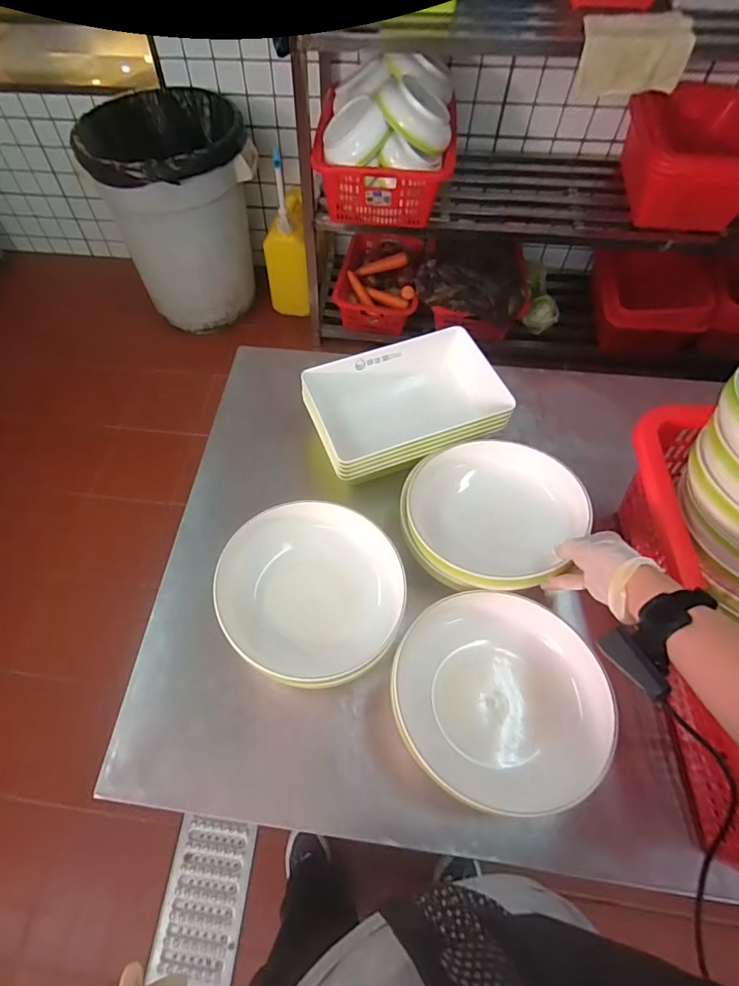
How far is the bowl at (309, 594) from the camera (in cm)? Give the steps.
Endpoints: (212, 594), (406, 594)
Physical size ~ 25.3 cm
Apparent size = 406 - 212 = 194 px
Focal length ~ 500 px
Distance = focal length * physical size / apparent size = 500 * 25.3 / 194 = 65.2 cm
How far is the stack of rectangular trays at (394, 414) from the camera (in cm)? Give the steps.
Endpoints: (315, 430), (498, 374)
Physical size ~ 31.7 cm
Apparent size = sqrt((498 - 315)**2 + (430 - 374)**2) = 191 px
Distance = focal length * physical size / apparent size = 500 * 31.7 / 191 = 83.0 cm
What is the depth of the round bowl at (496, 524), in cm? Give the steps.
Endpoints: (400, 515), (593, 515)
Physical size ~ 28.1 cm
Apparent size = 593 - 400 = 193 px
Distance = focal length * physical size / apparent size = 500 * 28.1 / 193 = 72.8 cm
